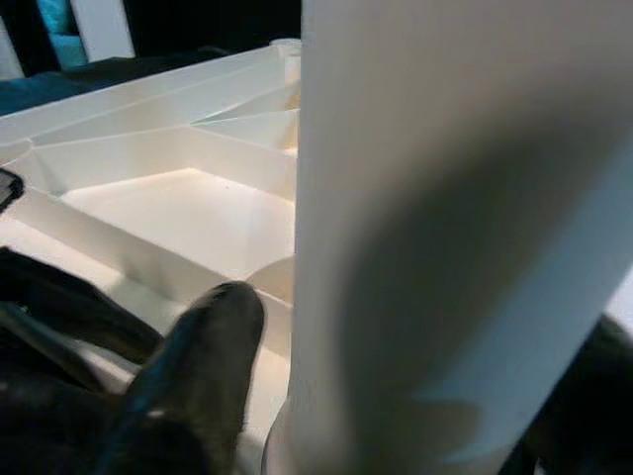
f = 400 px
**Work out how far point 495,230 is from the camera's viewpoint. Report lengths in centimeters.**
~5.2 centimeters

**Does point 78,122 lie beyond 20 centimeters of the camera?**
yep

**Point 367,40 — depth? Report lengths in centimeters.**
~4.7 centimeters

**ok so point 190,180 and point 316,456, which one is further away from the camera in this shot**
point 190,180

